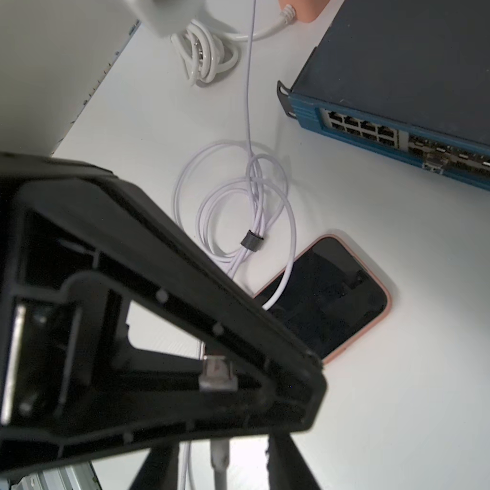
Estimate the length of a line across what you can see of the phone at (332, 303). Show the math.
Real size: about 7.1 cm
Edge pixels: (294, 264), (361, 334)
Size in pixels = sqrt((361 - 294)^2 + (334 - 264)^2) = 97 px
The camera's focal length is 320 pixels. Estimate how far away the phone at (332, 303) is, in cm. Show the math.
Depth = focal length * real size / size in pixels = 320 * 7.1 / 97 = 23.4 cm
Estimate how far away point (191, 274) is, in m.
0.076
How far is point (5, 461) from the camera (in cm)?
7.3
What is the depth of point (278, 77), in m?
0.337
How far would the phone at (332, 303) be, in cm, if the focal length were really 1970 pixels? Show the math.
Depth = focal length * real size / size in pixels = 1970 * 7.1 / 97 = 144.2 cm
